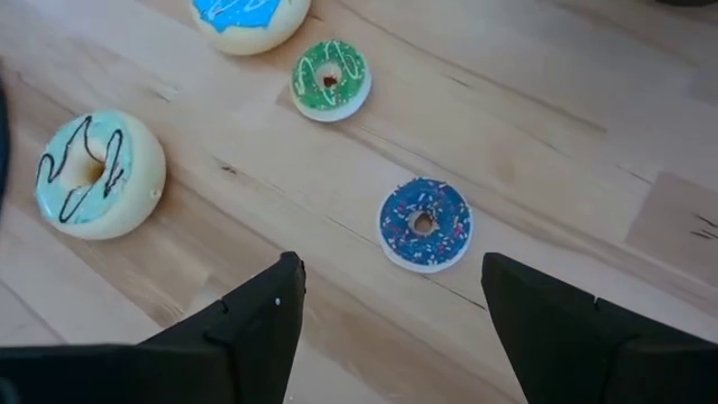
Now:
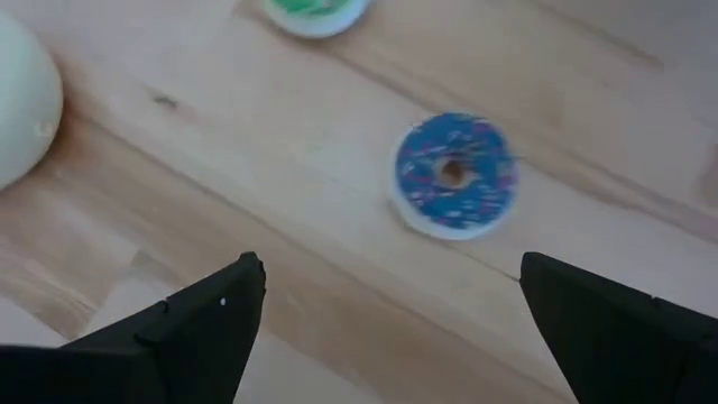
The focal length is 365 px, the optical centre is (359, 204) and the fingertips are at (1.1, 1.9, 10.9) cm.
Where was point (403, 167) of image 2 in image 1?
[383, 220]
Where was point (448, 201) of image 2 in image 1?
[415, 245]
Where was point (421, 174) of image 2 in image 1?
[396, 225]
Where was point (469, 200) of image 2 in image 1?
[429, 245]
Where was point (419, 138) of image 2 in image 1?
[396, 199]
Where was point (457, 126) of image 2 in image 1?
[424, 189]
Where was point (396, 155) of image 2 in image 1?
[380, 211]
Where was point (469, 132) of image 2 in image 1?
[432, 195]
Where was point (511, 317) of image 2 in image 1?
[469, 331]
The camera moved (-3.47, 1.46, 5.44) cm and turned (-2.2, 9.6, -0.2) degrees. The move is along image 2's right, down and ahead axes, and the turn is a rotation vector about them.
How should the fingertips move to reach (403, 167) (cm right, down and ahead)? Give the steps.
Same point in image 1: (383, 220)
Lens distortion: small
With the camera's turn undone = (383, 220) rotated by (2.2, -9.6, 0.2) degrees = (322, 206)
Shift in x = 322 − 403 = -81 px
Pixels from centre = 322 − 359 = -37 px
Depth = (focal length × move right − pixels from centre × move ahead) ÷ shift = (365 × (-3.47) − (-37) × 5.44) ÷ (-81) = (-1266.55 − (-201.28)) ÷ (-81) = -1065.27 ÷ (-81) = 13.2 cm
Right of the camera = (x − centre x) × depth ÷ focal length = (403 − 359) × 13.2 ÷ 365 = 1.6 cm
Down from the camera = (y − centre y) × depth ÷ focal length = (167 − 204) × 13.2 ÷ 365 = -1.3 cm
From the fingertips = (right, down, depth) − fingertips = (1.6, -1.3, 13.2) − (1.1, 1.9, 10.9) = (0.5, -3.2, 2.3) cm
Between the fingers? no
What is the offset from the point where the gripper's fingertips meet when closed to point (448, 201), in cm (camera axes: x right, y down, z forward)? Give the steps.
Same point in image 1: (415, 245)
Lens distortion: small
With the camera's turn undone = (415, 245) rotated by (2.2, -9.6, 0.2) degrees = (353, 231)
Shift in x = 353 − 448 = -95 px
Pixels from centre = 353 − 359 = -6 px
Depth = (focal length × move right − pixels from centre × move ahead) ÷ shift = (365 × (-3.47) − (-6) × 5.44) ÷ (-95) = (-1266.55 − (-32.64)) ÷ (-95) = -1233.91 ÷ (-95) = 13.0 cm
Right of the camera = (x − centre x) × depth ÷ focal length = (448 − 359) × 13.0 ÷ 365 = 3.2 cm
Down from the camera = (y − centre y) × depth ÷ focal length = (201 − 204) × 13.0 ÷ 365 = -0.1 cm
From the fingertips = (right, down, depth) − fingertips = (3.2, -0.1, 13.0) − (1.1, 1.9, 10.9) = (2.1, -2.0, 2.1) cm
Between the fingers? no
